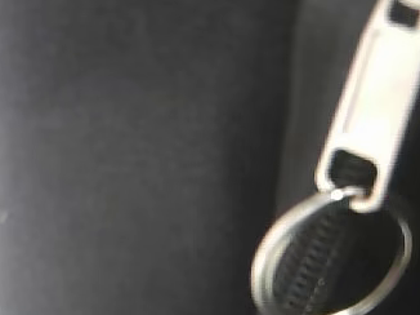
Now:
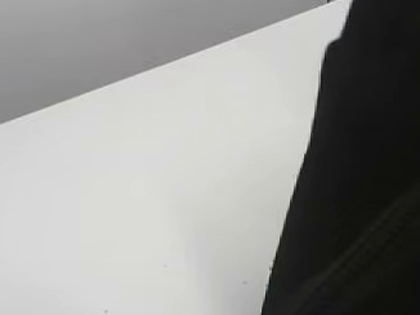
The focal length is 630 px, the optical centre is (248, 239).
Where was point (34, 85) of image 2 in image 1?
out of view
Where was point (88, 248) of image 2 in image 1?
out of view
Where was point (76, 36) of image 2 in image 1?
out of view
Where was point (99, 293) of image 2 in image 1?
out of view
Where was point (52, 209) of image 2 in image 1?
out of view
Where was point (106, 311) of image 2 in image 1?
out of view
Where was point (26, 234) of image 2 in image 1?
out of view
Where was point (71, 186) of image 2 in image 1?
out of view
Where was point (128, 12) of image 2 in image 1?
out of view
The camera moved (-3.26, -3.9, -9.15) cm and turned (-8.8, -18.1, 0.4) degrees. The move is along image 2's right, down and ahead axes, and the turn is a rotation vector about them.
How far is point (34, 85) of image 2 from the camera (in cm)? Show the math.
Same point in image 1: out of view, so can't triangulate
Depth by eye ≈ 52.3 cm
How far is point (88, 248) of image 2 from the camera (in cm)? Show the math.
Same point in image 1: out of view, so can't triangulate
Depth by eye ≈ 34.5 cm
